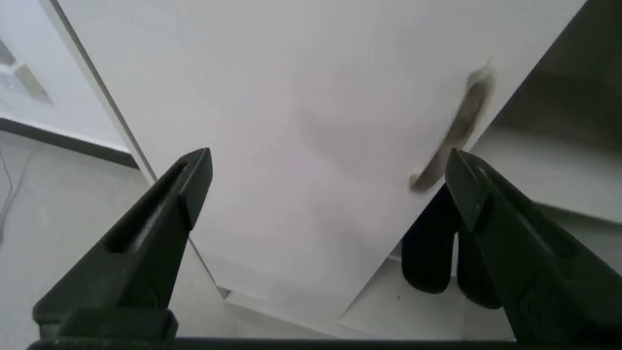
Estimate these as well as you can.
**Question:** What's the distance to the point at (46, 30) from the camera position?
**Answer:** 0.496 m

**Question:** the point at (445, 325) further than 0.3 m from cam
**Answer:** Yes

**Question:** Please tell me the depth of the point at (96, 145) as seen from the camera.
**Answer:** 0.689 m

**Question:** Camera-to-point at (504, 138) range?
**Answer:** 0.366 m

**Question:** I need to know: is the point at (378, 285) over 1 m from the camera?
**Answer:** No

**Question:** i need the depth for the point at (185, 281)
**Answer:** 0.759 m

